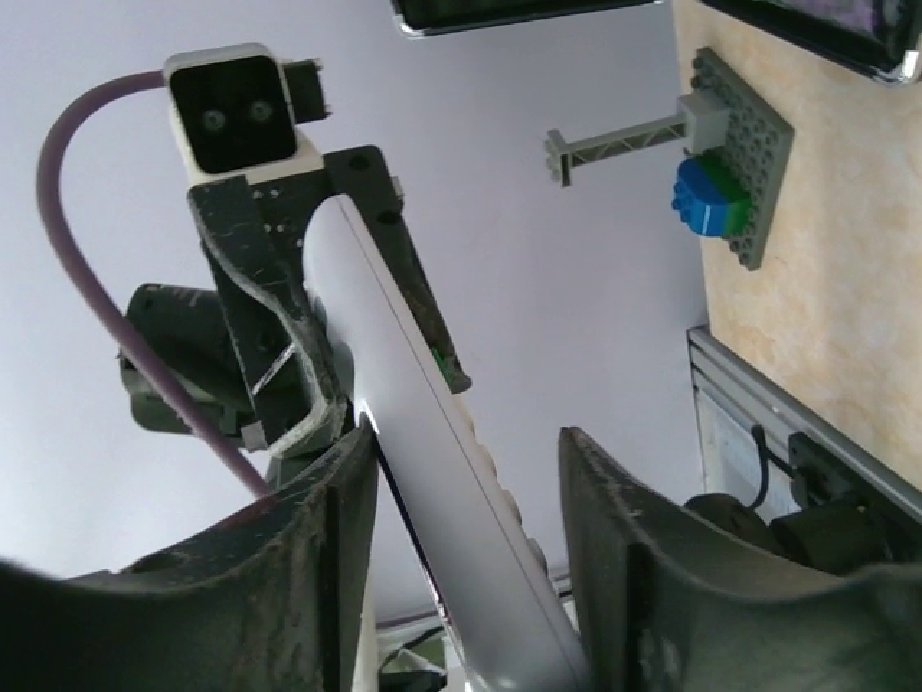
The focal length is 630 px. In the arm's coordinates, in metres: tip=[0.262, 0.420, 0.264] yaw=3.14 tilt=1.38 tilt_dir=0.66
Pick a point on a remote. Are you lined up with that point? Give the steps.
Remote: at (431, 434)
Where the gripper would land if lowered vertically: right of the picture
Gap right in the picture ≈ -0.004 m
Gap up in the picture ≈ 0.026 m
Picture right, in the arm's axes = (cos(yaw), sin(yaw)) = (cos(3.14), sin(3.14)) = (-1.000, 0.002)
Picture up, in the arm's axes = (-sin(yaw), cos(yaw)) = (-0.002, -1.000)
Move = gap right × picture right + gap up × picture up = -0.004 × (-1.000, 0.002) + 0.026 × (-0.002, -1.000) = (0.004, -0.026) m
Goal = tip + move = (0.262, 0.420) + (0.004, -0.026) = (0.266, 0.394) m
Distance to move = √(0.004² + (-0.026)²) = 0.026 m
Lined up (within 0.02 m)? 0.026 ≥ 0.02, so no
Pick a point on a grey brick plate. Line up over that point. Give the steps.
Grey brick plate: at (738, 160)
Where the gripper would land if lowered vertically: right of the picture
Gap right in the picture ≈ -0.130 m
Gap up in the picture ≈ -0.304 m
Picture right, in the arm's axes = (cos(yaw), sin(yaw)) = (cos(3.14), sin(3.14)) = (-1.000, 0.002)
Picture up, in the arm's axes = (-sin(yaw), cos(yaw)) = (-0.002, -1.000)
Move = gap right × picture right + gap up × picture up = -0.130 × (-1.000, 0.002) + (-0.304) × (-0.002, -1.000) = (0.131, 0.304) m
Goal = tip + move = (0.262, 0.420) + (0.131, 0.304) = (0.393, 0.724) m
Distance to move = √(0.131² + 0.304²) = 0.331 m
Lined up before moving (within 0.02 m)? 0.331 ≥ 0.02, so no
